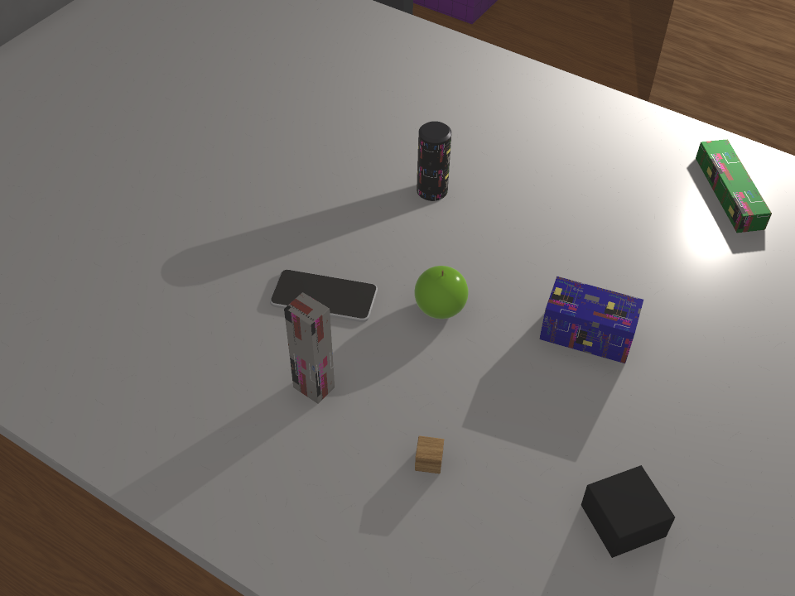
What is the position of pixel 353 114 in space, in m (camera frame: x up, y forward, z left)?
(0.338, 1.780, 0.082)

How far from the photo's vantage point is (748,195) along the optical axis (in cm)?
159.1

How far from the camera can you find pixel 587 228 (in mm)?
1590

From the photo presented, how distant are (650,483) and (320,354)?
0.456 m

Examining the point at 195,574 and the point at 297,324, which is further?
the point at 195,574

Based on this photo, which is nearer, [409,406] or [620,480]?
[620,480]

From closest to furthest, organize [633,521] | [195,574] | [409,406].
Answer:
[633,521]
[409,406]
[195,574]

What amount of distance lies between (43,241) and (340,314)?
51.1cm

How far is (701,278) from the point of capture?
59.85 inches

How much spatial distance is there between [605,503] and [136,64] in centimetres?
124.3

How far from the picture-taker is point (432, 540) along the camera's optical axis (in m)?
1.220

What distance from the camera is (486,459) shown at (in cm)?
129.9

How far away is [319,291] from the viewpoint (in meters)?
1.482

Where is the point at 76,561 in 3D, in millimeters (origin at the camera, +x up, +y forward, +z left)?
(-583, 2132, 709)

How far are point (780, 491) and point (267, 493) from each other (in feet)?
2.216

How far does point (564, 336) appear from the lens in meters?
1.411

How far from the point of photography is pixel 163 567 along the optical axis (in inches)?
83.66

